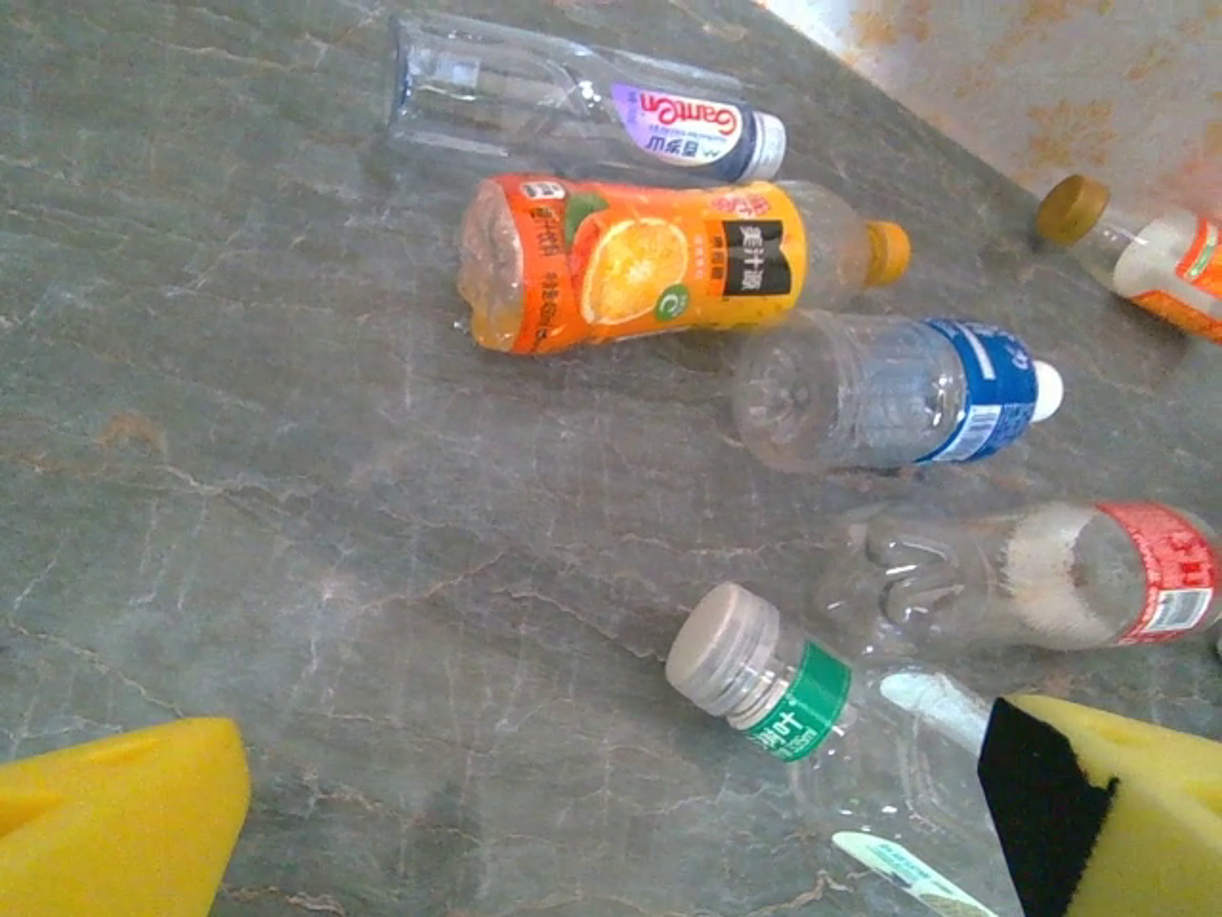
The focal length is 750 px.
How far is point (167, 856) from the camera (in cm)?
8.0
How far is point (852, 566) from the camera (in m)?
0.274
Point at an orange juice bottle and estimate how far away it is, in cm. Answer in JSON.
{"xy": [569, 262], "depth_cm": 25.1}
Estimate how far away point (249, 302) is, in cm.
26.5
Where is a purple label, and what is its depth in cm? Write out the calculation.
Position in the image: (676, 128)
Endpoints: (667, 161), (681, 95)
Size in pixels = √((681 − 667)² + (161 − 95)²) = 67 px
True size ≈ 2.7 cm
Distance from the camera = focal length × true size / size in pixels = 750 × 2.7 / 67 = 30.2 cm
